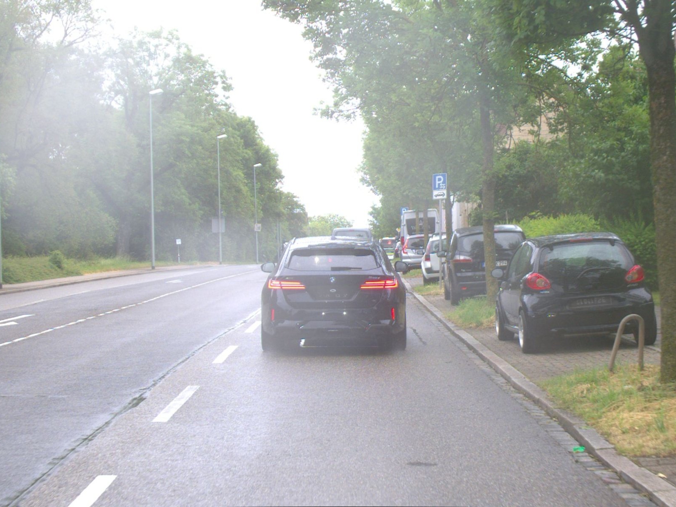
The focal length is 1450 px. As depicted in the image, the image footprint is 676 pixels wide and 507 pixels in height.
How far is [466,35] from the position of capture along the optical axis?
78.6 feet

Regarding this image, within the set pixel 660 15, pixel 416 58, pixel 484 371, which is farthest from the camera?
pixel 416 58

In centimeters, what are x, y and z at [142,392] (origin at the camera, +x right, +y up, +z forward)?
(-194, -137, 1438)

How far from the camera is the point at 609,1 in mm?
11418

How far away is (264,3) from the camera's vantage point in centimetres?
2455

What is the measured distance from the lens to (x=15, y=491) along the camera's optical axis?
8850 mm

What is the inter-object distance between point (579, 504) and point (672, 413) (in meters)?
2.94

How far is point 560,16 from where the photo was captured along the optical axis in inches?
457

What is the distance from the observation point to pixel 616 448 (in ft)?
33.3

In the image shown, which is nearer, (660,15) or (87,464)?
(87,464)

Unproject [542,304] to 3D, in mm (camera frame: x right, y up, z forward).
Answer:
(2499, -617, 17716)

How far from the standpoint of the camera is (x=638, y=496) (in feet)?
28.0

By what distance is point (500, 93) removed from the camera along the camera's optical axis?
81.8 ft

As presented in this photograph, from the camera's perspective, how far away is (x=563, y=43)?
12.3m

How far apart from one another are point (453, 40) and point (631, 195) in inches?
365

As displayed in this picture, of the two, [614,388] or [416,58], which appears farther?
[416,58]

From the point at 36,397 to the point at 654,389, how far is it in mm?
5725

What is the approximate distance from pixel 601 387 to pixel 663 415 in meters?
1.99

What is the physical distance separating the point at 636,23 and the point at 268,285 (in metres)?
6.85

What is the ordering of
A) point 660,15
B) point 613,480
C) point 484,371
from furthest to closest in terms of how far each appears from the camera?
point 484,371, point 660,15, point 613,480

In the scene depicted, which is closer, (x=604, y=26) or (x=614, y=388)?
(x=604, y=26)

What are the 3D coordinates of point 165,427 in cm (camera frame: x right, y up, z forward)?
(-138, -139, 1164)

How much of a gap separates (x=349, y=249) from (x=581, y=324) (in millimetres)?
2986
